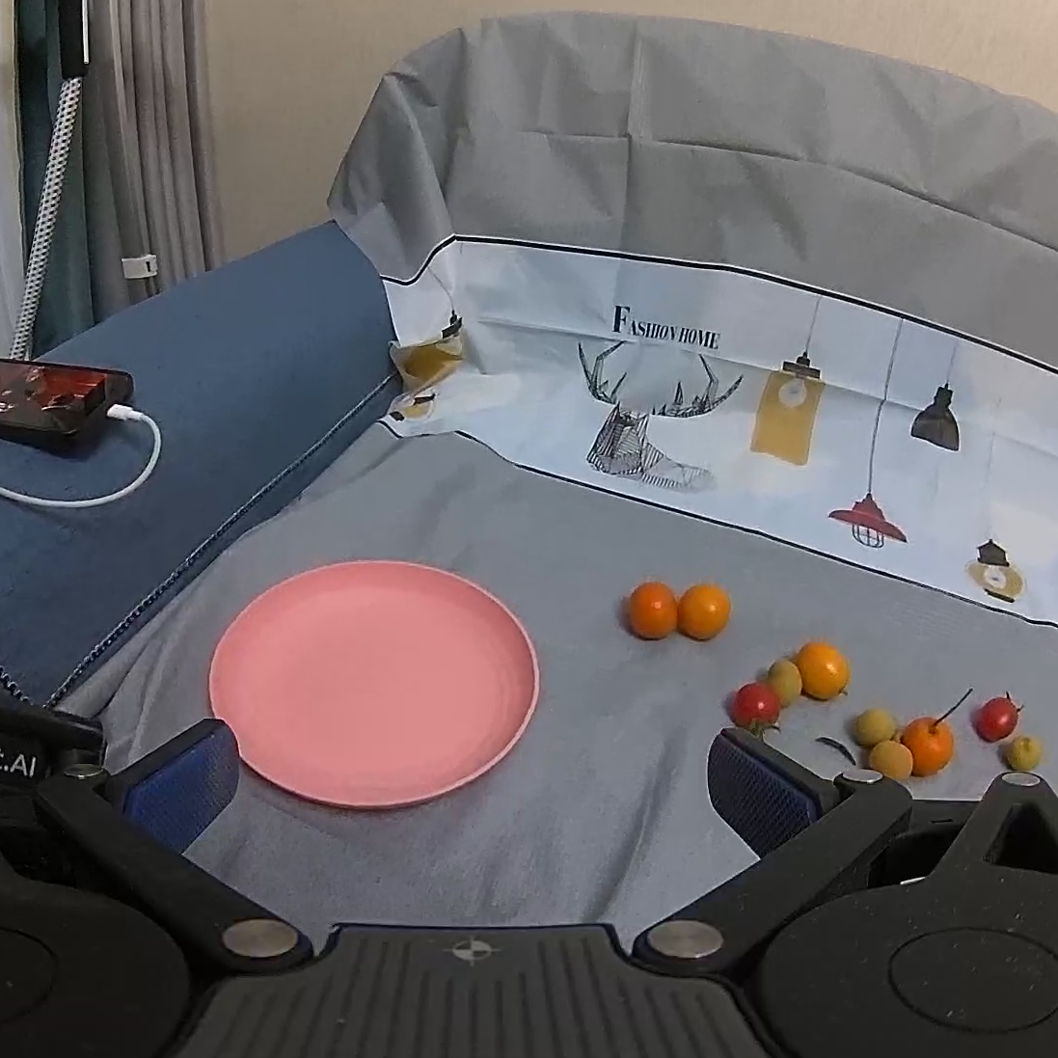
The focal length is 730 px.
Looking at the pink plate located at (361, 682), how wide is it in inches? Digits only.
Answer:
7.9
What's the depth of the pink plate located at (361, 682) in this frame in inches? Digits only.
Answer:
17.7
